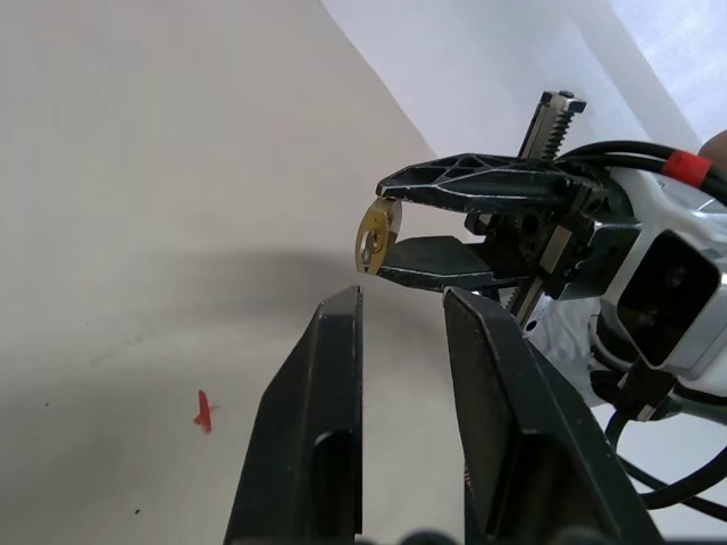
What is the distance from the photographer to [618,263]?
0.168 metres

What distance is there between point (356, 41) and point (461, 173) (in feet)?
1.983

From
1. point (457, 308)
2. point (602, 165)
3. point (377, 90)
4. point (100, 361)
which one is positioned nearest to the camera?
point (457, 308)

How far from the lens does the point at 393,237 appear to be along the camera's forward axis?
15.2 cm

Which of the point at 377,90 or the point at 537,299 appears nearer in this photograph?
the point at 537,299

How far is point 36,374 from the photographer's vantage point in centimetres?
12.8

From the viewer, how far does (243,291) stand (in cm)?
21.1

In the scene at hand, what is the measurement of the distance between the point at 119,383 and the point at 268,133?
0.205 m

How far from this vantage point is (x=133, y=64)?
0.226m

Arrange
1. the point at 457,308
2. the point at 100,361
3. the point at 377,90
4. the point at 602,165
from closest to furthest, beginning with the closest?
1. the point at 457,308
2. the point at 100,361
3. the point at 602,165
4. the point at 377,90

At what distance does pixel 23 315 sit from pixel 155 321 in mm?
42

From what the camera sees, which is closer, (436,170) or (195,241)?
(436,170)

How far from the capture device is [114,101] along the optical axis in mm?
203

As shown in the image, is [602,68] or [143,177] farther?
[602,68]

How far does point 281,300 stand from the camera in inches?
9.01

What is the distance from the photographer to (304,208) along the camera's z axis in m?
0.292

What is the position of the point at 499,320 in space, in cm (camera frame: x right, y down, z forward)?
(2.4, 0.8, 7.9)

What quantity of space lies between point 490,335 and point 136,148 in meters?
0.188

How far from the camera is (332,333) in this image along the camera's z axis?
0.076 metres

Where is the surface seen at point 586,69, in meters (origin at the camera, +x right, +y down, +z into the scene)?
(0.348, -0.319, 0.692)

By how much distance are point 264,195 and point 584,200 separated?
0.561 ft

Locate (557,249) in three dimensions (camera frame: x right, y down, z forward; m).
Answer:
(0.074, -0.009, 0.170)

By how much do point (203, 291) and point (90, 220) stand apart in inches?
2.00
